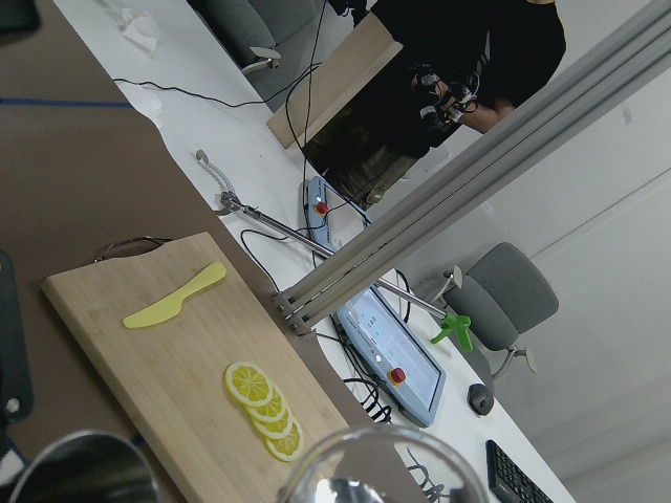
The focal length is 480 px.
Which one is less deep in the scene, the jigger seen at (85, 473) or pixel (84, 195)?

the jigger seen at (85, 473)

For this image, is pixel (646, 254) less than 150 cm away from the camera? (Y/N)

N

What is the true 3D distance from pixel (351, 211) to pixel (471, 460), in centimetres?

roughly 67.1 cm

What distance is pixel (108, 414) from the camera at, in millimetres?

roughly 429 mm

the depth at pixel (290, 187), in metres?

roughly 1.203 m

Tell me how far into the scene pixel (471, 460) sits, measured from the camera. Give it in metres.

roughly 1.057 m

